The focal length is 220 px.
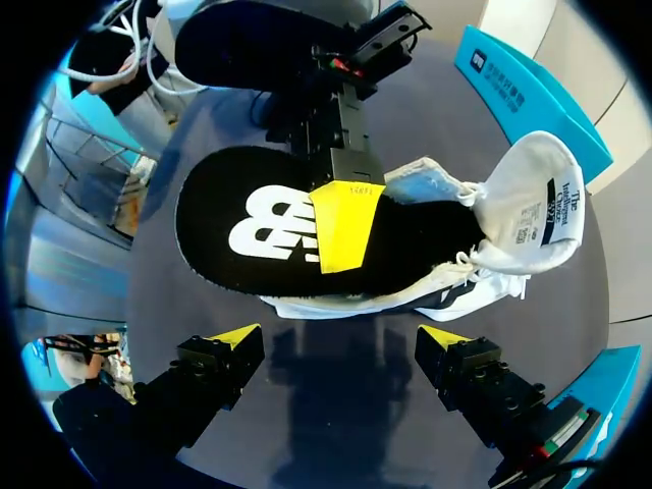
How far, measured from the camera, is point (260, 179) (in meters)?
0.072

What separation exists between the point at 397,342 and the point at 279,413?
143 mm

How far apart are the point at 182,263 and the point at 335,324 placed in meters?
0.196

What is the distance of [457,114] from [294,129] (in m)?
0.332

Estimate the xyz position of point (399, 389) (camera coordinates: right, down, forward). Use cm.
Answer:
(5.9, 13.7, 17.4)

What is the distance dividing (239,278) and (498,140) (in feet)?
1.375

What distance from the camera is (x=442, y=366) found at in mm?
72

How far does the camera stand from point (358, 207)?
8.1 centimetres

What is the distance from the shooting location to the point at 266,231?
0.073 metres

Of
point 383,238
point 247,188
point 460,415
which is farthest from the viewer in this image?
point 460,415

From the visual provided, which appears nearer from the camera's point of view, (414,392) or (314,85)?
(314,85)

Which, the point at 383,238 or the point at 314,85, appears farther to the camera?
the point at 383,238

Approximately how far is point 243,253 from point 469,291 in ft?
0.503

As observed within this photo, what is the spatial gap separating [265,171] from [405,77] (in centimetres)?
41.6

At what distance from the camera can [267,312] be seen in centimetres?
19.7

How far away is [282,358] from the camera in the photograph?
185 mm

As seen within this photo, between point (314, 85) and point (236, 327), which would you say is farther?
point (236, 327)

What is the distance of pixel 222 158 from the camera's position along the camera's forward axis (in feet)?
0.209

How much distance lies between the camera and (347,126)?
0.242 ft

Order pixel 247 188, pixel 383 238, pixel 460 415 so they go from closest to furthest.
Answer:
pixel 247 188 < pixel 383 238 < pixel 460 415

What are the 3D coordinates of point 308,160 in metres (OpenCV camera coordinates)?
(-0.014, -0.038, 0.085)

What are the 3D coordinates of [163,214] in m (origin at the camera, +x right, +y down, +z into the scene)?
(-0.256, -0.053, 0.230)

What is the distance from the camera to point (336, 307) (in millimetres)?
117
